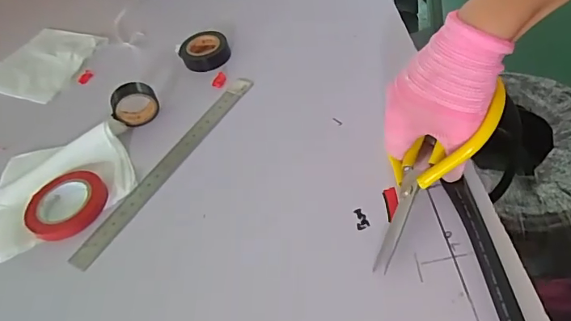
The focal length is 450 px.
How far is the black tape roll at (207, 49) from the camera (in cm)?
51.0
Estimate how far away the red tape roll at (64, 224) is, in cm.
38.1
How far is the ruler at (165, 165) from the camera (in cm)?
41.4
